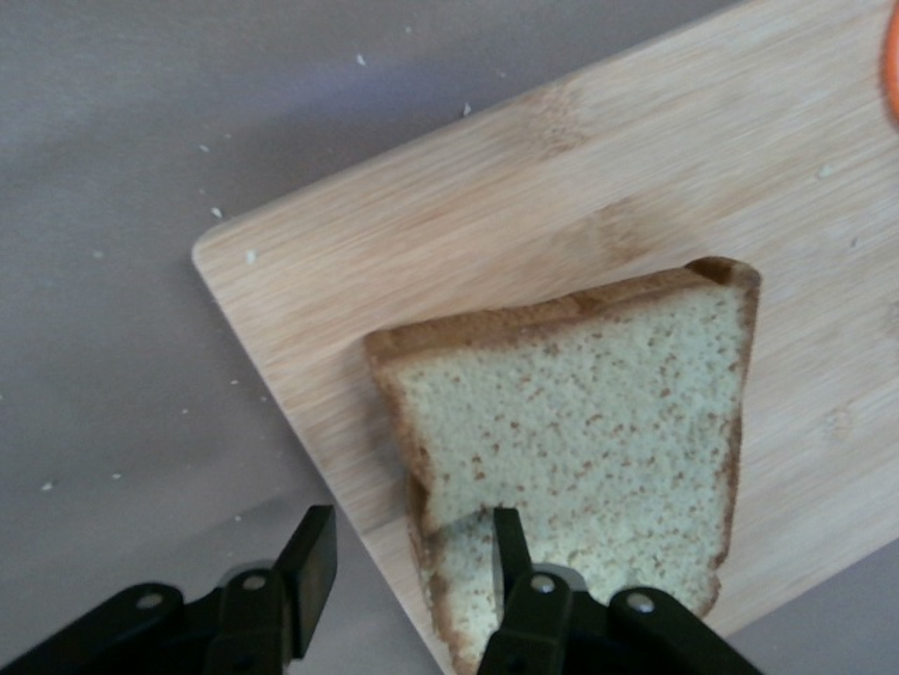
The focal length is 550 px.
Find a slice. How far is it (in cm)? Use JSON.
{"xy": [582, 411], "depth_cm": 15.8}
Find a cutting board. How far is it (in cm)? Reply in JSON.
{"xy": [738, 137], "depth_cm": 16.1}
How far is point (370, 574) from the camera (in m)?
0.19
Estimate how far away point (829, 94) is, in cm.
16.4
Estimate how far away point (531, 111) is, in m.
0.14
